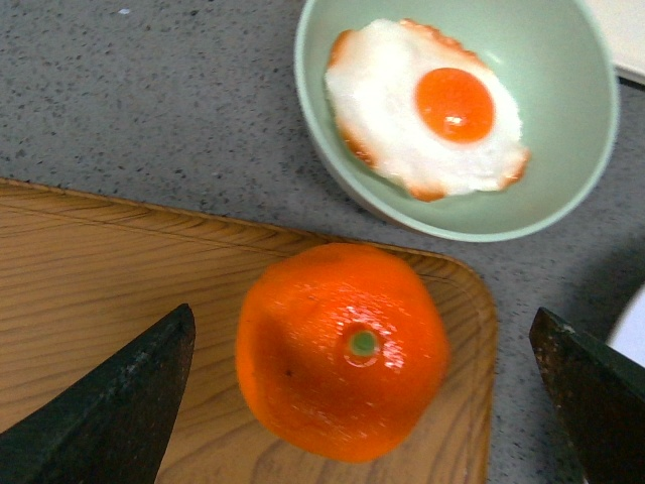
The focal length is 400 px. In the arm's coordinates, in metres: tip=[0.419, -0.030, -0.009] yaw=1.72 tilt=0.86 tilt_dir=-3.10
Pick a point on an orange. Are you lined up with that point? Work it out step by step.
Orange: at (342, 348)
Spot straight below the gripper: (351, 327)
Error right in the picture ≈ -0.002 m
Error up in the picture ≈ -0.006 m
Picture right, in the arm's axes = (cos(yaw), sin(yaw)) = (cos(1.72), sin(1.72)) = (-0.149, 0.989)
Picture up, in the arm's axes = (-sin(yaw), cos(yaw)) = (-0.989, -0.149)
Move = error right * picture right + error up * picture up = -0.002 * (-0.149, 0.989) + (-0.006) * (-0.989, -0.149) = (0.006, -0.001) m
New position = tip + move = (0.419, -0.030) + (0.006, -0.001) = (0.425, -0.031) m
Length of the move = sqrt(0.006^2 + (-0.001)^2) = 0.006 m
Lined up (within 0.02 m)? 0.006 < 0.02, so yes
